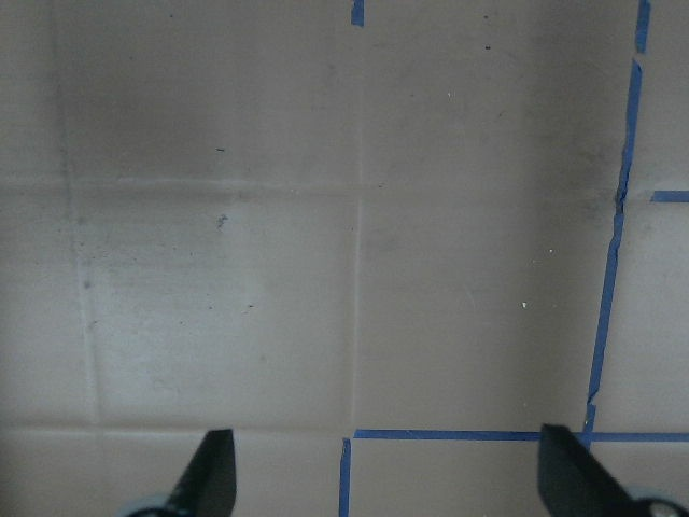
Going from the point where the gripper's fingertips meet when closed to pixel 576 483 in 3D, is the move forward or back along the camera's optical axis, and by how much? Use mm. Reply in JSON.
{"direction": "back", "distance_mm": 39}

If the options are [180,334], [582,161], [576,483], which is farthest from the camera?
[180,334]

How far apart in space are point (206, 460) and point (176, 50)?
0.375 metres

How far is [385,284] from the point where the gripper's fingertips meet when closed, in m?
0.299

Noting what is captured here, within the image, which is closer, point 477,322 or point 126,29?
point 126,29

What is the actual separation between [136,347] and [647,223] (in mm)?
481

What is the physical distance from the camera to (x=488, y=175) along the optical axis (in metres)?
0.435

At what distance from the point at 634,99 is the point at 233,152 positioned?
34.4 centimetres

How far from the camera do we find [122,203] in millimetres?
438

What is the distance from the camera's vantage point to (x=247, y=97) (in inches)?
16.48

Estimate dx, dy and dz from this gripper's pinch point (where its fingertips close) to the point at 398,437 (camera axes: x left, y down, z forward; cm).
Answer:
(-4.0, 11.7, 33.2)

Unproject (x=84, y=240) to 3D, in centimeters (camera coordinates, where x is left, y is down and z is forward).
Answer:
(23.3, -1.7, 44.5)

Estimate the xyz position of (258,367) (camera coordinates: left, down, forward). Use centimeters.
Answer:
(8.3, 10.2, 47.4)

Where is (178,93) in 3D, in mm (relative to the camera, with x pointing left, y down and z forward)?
(140, -140, 418)

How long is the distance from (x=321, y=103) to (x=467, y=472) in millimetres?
382

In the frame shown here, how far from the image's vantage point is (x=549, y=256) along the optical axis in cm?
45.2

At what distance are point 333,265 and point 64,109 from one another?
0.264 metres

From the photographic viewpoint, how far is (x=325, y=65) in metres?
0.413

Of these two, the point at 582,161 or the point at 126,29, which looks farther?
the point at 582,161

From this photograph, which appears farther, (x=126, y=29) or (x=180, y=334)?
(x=180, y=334)

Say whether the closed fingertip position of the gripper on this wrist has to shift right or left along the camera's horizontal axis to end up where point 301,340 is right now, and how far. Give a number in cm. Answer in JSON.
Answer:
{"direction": "left", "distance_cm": 5.3}

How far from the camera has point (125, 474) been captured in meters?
0.500

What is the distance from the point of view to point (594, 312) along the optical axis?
0.464m

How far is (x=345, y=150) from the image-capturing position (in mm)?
429

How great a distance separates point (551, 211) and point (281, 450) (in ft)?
1.122

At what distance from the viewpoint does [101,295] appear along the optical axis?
457 millimetres

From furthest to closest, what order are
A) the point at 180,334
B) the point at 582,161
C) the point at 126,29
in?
the point at 180,334, the point at 582,161, the point at 126,29
